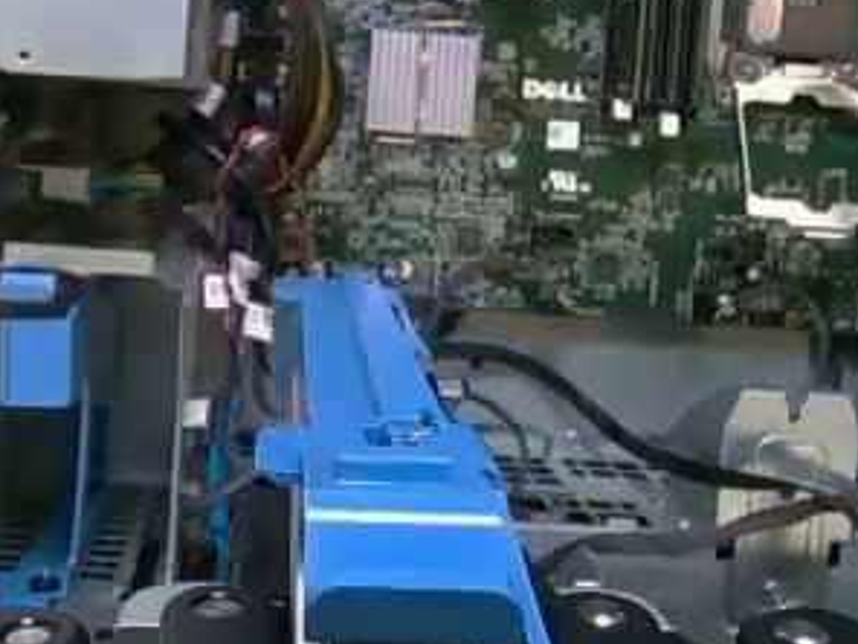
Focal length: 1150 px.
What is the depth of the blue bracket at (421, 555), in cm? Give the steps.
True size ~ 1.9 cm
Edge pixels: (303, 576), (514, 539)
Size in pixels = sqrt((514 - 303)**2 + (576 - 539)**2) = 214 px
Distance = focal length * true size / size in pixels = 1150 * 1.9 / 214 = 10.2 cm
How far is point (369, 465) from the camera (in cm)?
11.5
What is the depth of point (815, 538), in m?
0.405
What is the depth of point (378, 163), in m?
0.481
